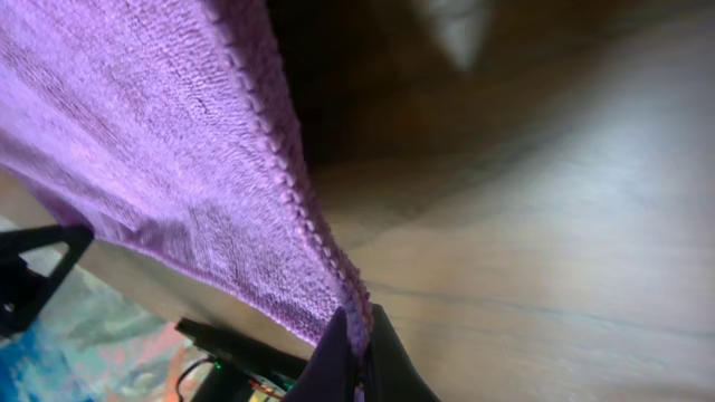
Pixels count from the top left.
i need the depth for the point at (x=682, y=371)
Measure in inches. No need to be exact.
about 4 in

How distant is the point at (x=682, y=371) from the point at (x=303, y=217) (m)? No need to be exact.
about 0.11 m

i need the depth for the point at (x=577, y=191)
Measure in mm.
about 68 mm

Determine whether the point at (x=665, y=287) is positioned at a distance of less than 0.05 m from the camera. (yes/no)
no

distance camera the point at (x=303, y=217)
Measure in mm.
about 78 mm

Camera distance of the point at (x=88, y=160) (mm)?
about 178 mm

